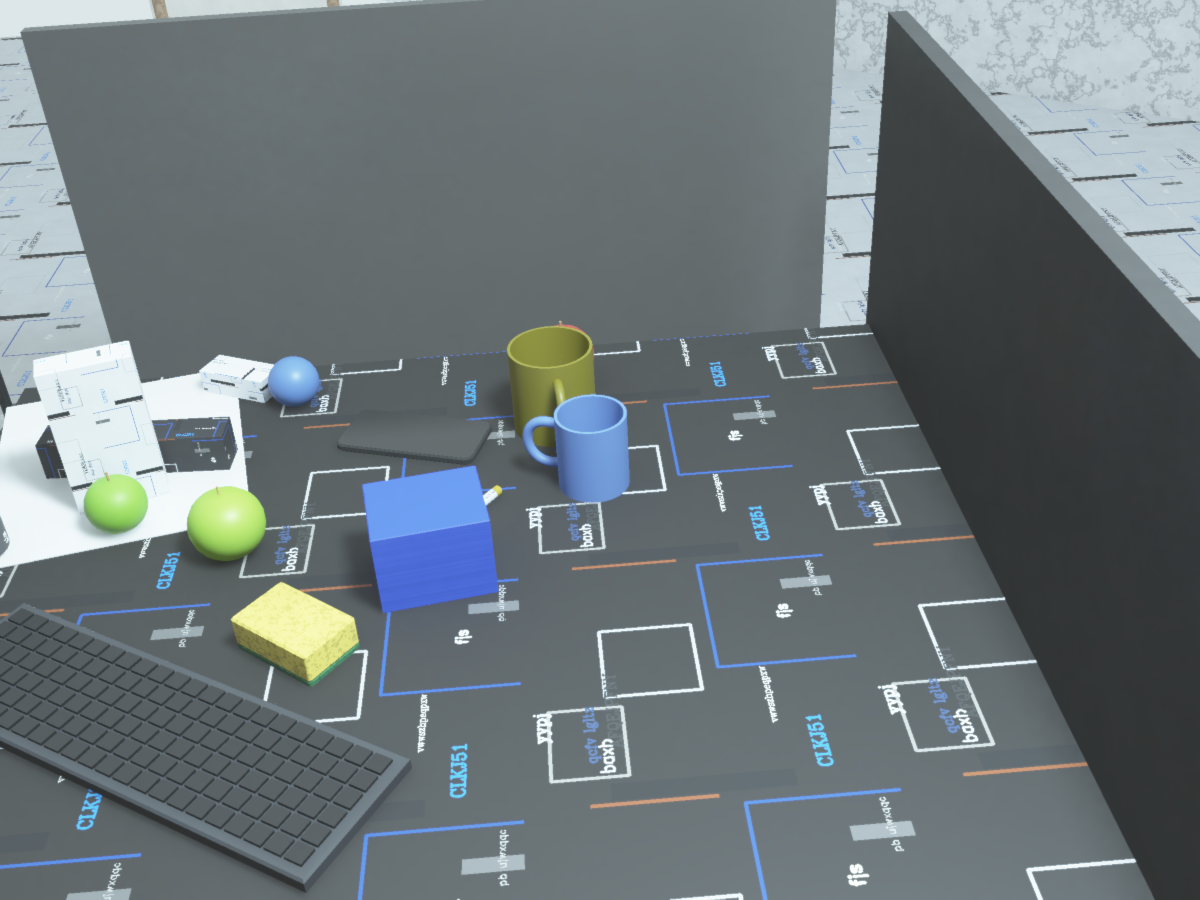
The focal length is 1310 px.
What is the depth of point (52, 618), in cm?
117.8
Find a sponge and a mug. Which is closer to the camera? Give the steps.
Sponge: at (296, 633), depth ≈ 111.2 cm
Mug: at (587, 454), depth ≈ 127.4 cm
Compare the depths: 111.2 < 127.4
Closer to the camera: sponge
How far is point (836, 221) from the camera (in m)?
3.579
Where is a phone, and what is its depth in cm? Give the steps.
Location: (415, 436)
Edges: (346, 429), (483, 443)
Apparent size = √((483 - 346)² + (443 - 429)²) = 138 px
Physical size ≈ 15.7 cm
Depth = focal length · physical size / apparent size = 1310 · 15.7 / 138 = 149.0 cm
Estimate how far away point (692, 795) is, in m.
0.990
